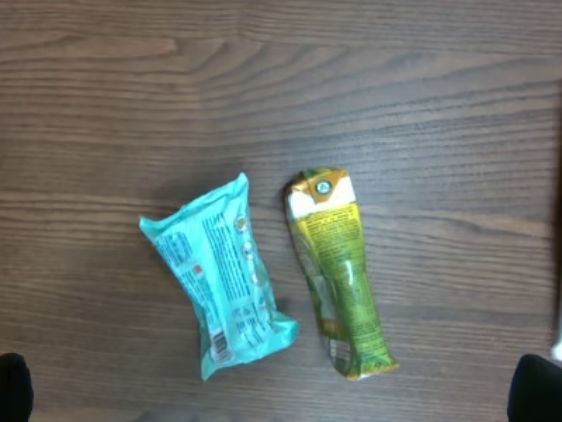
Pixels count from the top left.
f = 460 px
- From where this photo was taken, how far away is pixel 141,55, in centimetres? Just the number.
= 34.5
- camera to pixel 23,372 distance pls
Answer in centimetres. Just the number.
= 9.2
- What's the distance to pixel 108,269 from the camera position, in centimetres? Just the number.
= 34.1
- depth of pixel 179,196
Answer in centimetres. Just the number.
= 34.4
- Give the 3D distance separating pixel 108,269 and pixel 23,372. Answer in centimetres. Just the number.
= 26.1
